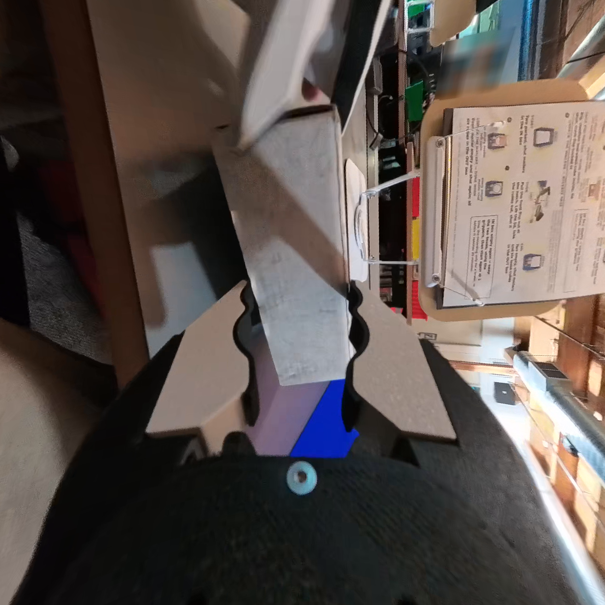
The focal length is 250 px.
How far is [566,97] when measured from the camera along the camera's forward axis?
1.169ft

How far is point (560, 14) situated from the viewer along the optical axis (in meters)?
4.32

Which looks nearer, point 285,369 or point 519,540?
point 519,540

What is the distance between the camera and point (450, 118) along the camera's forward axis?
352 millimetres

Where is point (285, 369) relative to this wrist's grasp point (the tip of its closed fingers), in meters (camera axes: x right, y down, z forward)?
(-0.010, 0.056, 0.006)

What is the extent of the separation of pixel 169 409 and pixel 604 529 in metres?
5.85

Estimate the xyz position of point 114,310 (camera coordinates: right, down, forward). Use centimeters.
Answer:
(-9.2, 0.4, 12.3)

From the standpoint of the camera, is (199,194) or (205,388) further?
(199,194)

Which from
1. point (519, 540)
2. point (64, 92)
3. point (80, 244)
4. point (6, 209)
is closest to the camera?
point (519, 540)

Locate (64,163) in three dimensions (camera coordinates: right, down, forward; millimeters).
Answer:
(-567, -331, 604)

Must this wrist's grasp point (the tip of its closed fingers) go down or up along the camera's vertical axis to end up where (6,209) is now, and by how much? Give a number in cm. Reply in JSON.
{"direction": "up", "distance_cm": 6.8}

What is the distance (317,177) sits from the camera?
11.4 centimetres

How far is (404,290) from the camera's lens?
1884 millimetres

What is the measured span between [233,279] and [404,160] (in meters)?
1.98

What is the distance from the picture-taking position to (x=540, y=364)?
4.40 metres

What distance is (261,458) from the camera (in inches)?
2.08

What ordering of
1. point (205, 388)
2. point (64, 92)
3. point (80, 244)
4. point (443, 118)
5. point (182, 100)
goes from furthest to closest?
point (80, 244), point (443, 118), point (182, 100), point (64, 92), point (205, 388)

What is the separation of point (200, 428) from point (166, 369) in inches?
0.98

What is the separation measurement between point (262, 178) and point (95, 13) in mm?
90

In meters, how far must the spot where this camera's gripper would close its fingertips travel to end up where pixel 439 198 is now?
0.32

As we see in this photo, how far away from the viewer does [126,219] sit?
114mm

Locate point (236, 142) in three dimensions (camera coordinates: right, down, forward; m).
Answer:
(-0.025, -0.062, 0.098)

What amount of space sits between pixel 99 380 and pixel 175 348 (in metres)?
0.15

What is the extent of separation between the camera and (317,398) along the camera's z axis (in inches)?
12.96

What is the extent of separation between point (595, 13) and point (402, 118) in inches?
214.13

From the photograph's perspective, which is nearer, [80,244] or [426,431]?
[426,431]

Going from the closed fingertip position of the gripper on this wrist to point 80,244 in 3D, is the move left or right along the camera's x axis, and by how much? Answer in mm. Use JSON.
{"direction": "left", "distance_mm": 518}
